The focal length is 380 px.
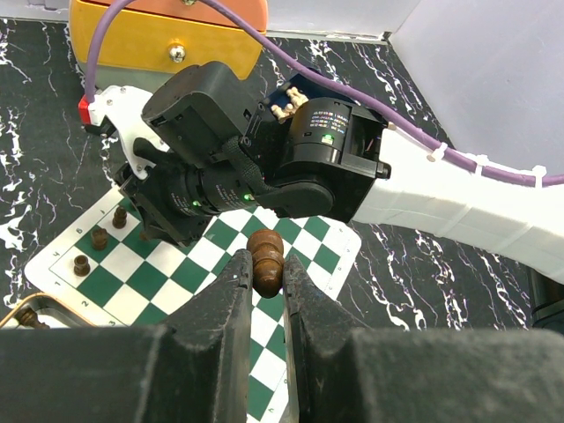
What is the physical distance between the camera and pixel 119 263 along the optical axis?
0.449 m

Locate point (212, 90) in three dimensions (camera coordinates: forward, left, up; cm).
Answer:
(24.7, 4.5, 7.9)

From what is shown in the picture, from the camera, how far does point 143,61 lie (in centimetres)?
46.5

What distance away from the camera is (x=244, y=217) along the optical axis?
550 millimetres

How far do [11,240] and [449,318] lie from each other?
62.8 centimetres

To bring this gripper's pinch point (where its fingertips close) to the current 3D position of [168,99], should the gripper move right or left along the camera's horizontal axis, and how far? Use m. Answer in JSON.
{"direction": "left", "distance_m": 0.073}

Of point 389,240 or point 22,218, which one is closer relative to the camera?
point 22,218

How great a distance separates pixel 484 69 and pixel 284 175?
74.3 centimetres

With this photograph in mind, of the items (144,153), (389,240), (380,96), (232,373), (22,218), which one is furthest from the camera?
(380,96)

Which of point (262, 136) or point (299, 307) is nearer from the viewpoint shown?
point (299, 307)

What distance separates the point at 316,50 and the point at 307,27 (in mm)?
61

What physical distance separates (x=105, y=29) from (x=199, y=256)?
29.0cm

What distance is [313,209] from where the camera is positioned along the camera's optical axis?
268mm

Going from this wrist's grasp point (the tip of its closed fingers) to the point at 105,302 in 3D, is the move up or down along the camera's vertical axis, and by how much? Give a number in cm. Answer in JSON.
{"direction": "down", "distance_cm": 8.4}

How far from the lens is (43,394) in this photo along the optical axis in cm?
3.0

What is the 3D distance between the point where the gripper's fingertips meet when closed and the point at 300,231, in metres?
0.432

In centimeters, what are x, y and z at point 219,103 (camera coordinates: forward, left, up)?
(25.2, 4.1, 7.1)

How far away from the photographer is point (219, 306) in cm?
8.9

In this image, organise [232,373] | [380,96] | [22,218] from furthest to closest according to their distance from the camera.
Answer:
[380,96], [22,218], [232,373]

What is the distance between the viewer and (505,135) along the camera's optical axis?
79.4cm

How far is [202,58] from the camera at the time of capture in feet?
1.600

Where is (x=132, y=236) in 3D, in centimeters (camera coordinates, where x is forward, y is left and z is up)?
(47.1, 18.7, -3.1)

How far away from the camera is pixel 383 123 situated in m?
0.275

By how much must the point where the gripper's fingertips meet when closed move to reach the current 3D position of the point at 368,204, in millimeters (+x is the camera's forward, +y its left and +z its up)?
(121, -67, 24)

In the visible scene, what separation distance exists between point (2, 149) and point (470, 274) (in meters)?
0.746

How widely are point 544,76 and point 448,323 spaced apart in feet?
1.643

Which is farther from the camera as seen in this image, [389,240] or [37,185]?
[389,240]
